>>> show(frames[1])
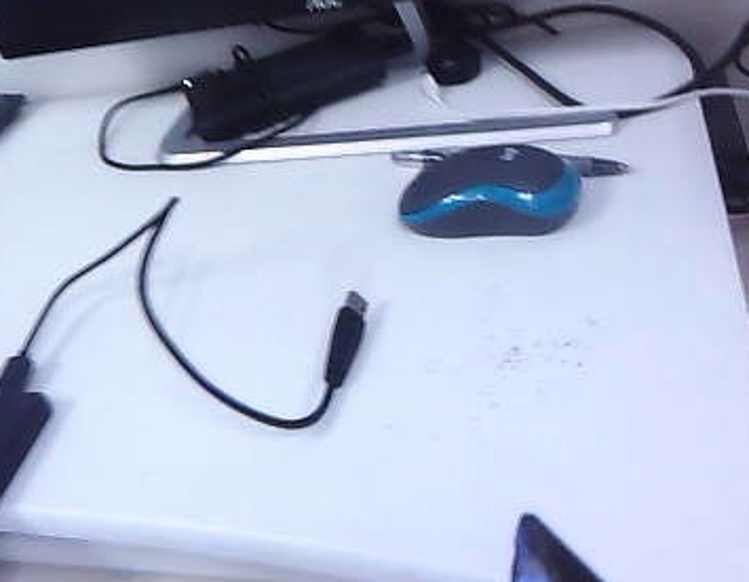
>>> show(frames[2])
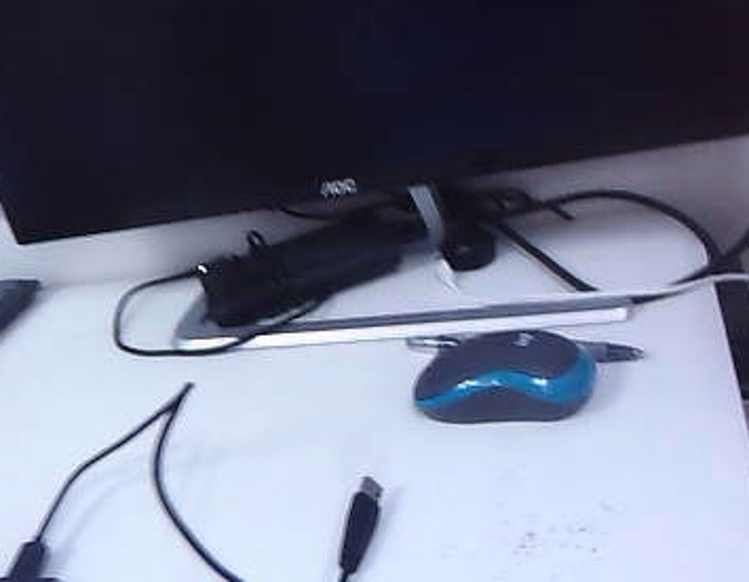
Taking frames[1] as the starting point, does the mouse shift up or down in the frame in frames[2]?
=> Down.
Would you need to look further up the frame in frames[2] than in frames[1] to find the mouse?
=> No.
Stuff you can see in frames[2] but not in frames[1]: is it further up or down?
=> Up.
